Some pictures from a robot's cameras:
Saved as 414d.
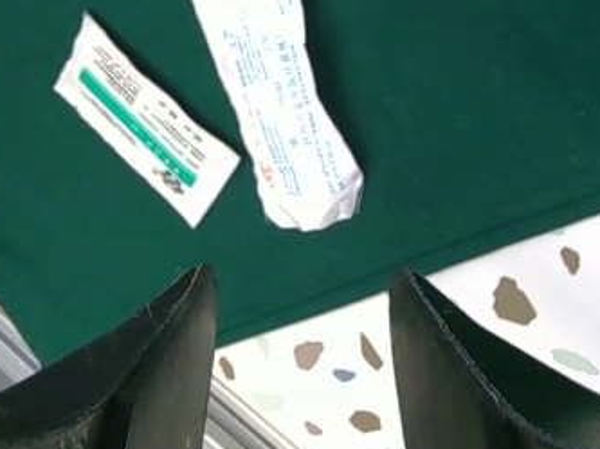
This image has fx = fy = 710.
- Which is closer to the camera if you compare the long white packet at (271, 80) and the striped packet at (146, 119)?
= long white packet
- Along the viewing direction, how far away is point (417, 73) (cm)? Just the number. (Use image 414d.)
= 24.2
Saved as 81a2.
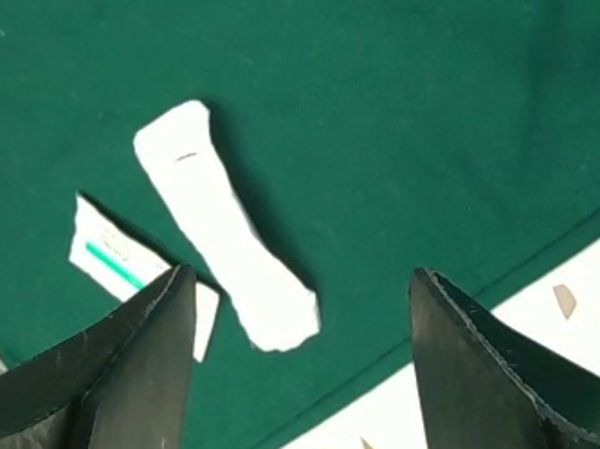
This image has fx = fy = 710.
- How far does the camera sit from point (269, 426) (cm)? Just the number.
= 34.7
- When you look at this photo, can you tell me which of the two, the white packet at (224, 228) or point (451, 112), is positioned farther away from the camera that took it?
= white packet at (224, 228)
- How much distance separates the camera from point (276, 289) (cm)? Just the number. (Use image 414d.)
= 31.3
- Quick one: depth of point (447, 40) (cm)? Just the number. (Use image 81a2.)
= 22.2
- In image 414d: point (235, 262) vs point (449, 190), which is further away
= point (235, 262)
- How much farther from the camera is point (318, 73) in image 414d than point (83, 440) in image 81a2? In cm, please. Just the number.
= 18.3
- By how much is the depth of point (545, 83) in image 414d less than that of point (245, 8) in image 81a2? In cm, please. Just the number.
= 3.9
